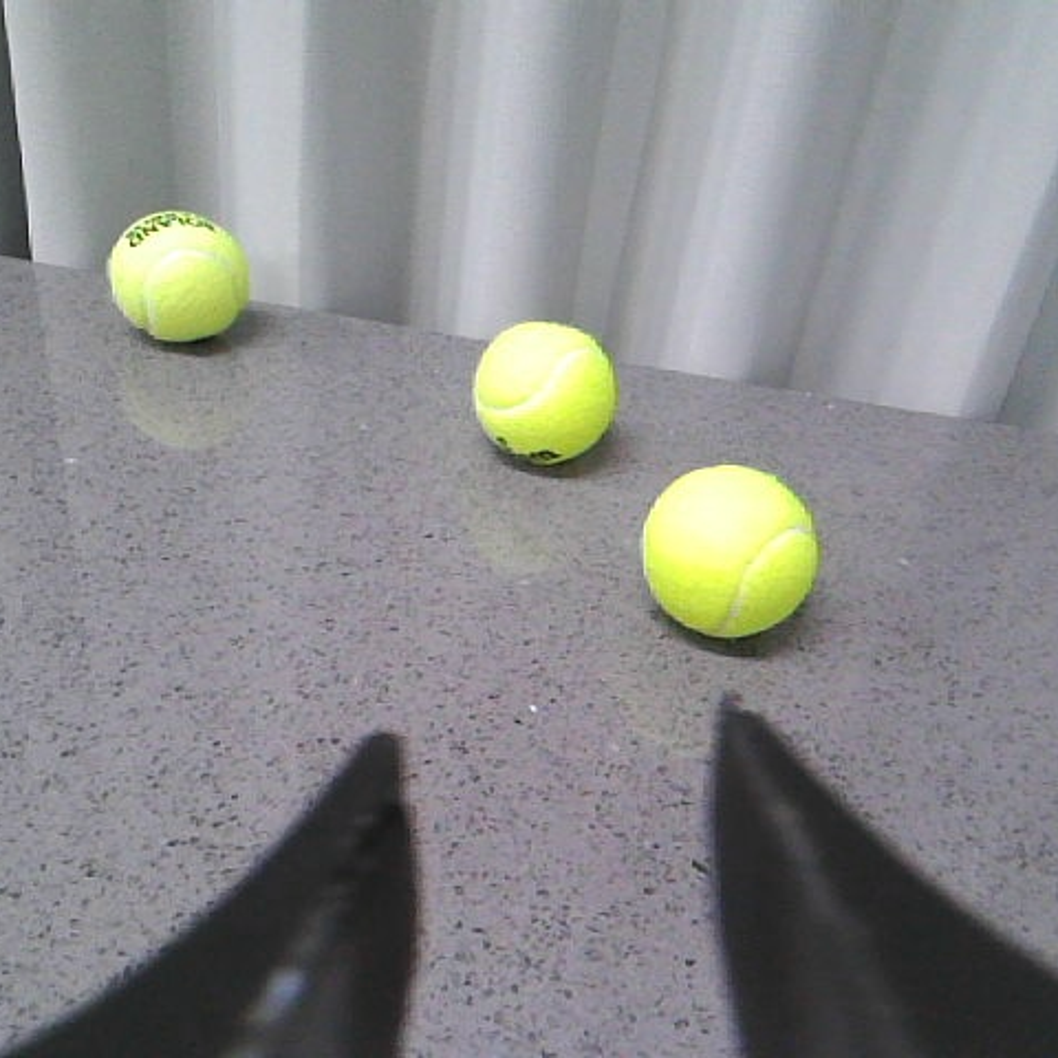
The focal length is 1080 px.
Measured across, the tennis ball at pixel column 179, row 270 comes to 0.067 m.
